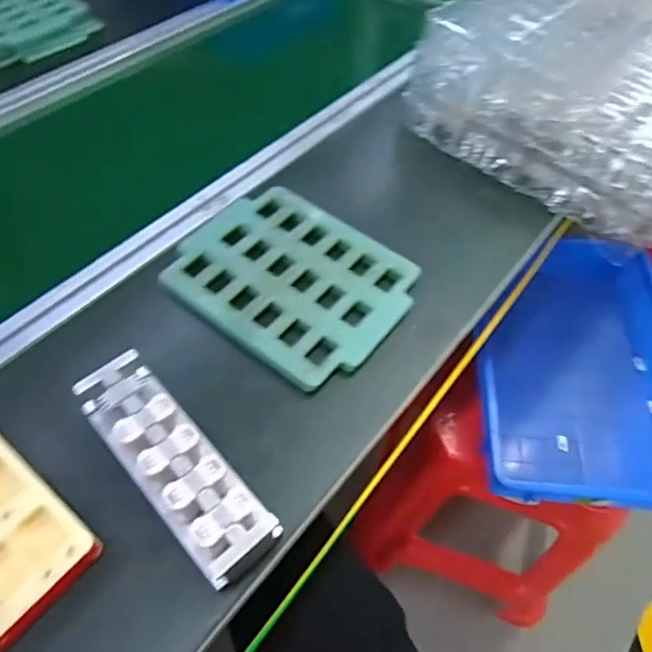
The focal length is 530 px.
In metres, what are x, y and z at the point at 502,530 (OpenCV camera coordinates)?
(0.358, 0.414, 1.066)

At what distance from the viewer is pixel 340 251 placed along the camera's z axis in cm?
55.8

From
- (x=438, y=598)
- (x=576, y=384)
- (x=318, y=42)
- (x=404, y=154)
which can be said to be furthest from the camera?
(x=318, y=42)

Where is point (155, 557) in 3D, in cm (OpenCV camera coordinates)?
(-12.4, 16.9, 38.4)

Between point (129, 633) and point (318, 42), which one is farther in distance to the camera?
point (318, 42)

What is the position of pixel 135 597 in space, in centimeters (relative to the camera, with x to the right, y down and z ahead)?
(-13.5, 19.3, 37.3)

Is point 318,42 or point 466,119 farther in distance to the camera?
point 318,42

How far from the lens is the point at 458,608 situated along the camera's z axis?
934 mm

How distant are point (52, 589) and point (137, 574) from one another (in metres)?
0.05

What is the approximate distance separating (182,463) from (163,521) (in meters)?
0.05

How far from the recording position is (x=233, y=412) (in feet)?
1.53

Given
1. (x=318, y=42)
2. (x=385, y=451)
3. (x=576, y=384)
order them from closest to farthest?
1. (x=385, y=451)
2. (x=576, y=384)
3. (x=318, y=42)

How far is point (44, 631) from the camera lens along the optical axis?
0.36 meters

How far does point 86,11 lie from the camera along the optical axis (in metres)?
0.82

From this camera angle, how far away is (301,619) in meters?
0.45

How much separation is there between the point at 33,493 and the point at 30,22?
715 millimetres

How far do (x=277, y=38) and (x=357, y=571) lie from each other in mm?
1030

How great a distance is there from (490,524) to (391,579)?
0.24m

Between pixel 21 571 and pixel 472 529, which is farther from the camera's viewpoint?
pixel 472 529

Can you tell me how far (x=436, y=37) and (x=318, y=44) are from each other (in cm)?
61.9

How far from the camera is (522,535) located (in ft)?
3.54

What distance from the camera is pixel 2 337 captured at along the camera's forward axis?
488 mm

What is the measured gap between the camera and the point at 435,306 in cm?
73.7
